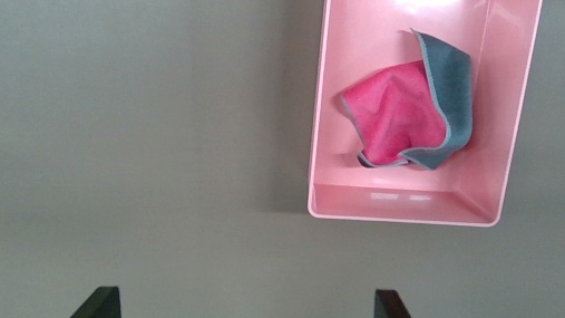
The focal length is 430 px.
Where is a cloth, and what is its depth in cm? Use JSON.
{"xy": [411, 113], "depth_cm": 58.2}
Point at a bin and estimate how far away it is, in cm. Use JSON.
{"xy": [422, 208], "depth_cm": 57.2}
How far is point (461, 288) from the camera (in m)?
0.67
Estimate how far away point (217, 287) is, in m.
0.65
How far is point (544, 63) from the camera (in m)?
0.59
